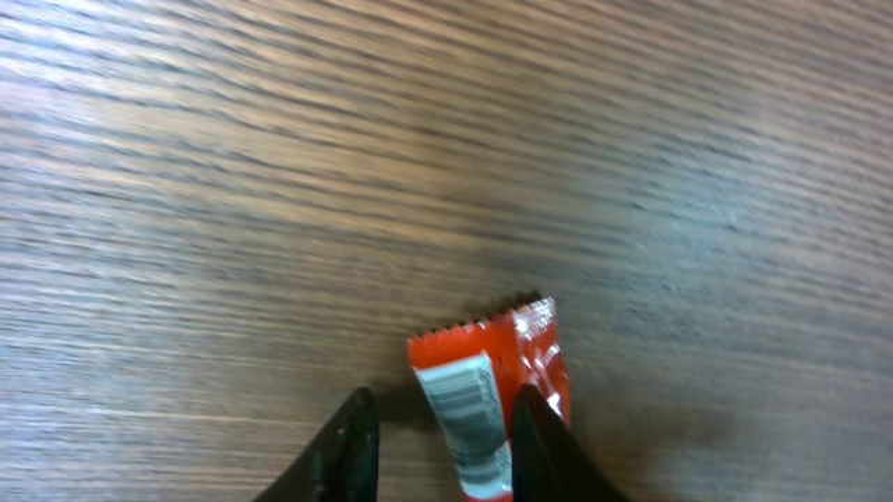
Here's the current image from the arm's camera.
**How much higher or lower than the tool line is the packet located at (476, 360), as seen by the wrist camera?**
Should be 9 mm up.

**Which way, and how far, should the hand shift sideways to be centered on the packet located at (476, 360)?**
Something like 7 mm right.

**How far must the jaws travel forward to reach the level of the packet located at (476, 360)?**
Close to 6 mm.

